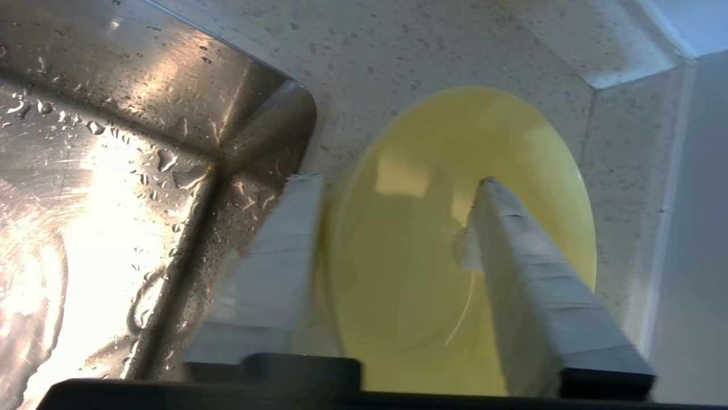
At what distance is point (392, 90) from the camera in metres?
0.181

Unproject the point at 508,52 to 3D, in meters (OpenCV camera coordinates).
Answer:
(0.087, -0.093, 0.221)

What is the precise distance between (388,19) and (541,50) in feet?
0.371

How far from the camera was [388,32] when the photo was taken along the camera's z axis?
0.185 metres

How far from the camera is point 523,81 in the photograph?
225 millimetres

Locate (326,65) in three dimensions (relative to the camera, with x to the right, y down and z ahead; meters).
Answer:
(-0.018, -0.065, 0.169)

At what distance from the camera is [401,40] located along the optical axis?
0.616ft

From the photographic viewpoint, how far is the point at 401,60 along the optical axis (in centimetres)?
18.6

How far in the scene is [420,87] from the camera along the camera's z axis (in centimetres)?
19.0

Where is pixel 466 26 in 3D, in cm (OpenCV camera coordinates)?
(5.7, -10.2, 20.8)

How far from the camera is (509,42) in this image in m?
0.222

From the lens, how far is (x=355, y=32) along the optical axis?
177mm

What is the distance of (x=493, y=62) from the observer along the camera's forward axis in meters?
0.214
